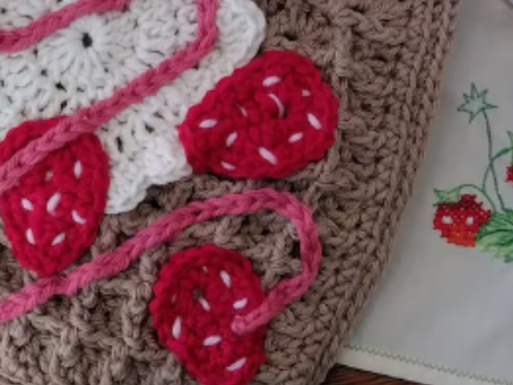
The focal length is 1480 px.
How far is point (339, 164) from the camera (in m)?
0.602
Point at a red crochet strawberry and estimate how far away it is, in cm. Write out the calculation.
Position in the image: (54, 199)
Edge pixels: (46, 275), (61, 118)
Apparent span = sqrt((61 - 46)**2 + (275 - 118)**2) = 158 px
True span ~ 6.3 cm
Depth = focal length * true span / apparent span = 1480 * 6.3 / 158 = 59.0 cm
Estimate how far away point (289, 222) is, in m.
0.598
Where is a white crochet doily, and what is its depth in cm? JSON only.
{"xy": [87, 43], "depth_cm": 60.7}
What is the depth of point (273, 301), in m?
0.587
